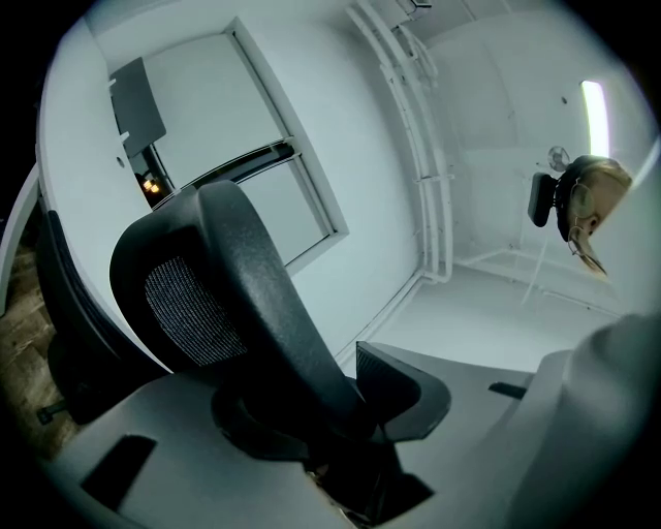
Measured from the camera, pixel (451, 164) is 5 feet away.
A string stretched from pixel (451, 164) to pixel (443, 139) would measure 1 foot.
The distance from the camera to pixel (244, 170) is 3 feet.
Pixel (443, 139) sits 4 feet from the camera.
The distance between the lens and pixel (410, 203) is 5 feet.
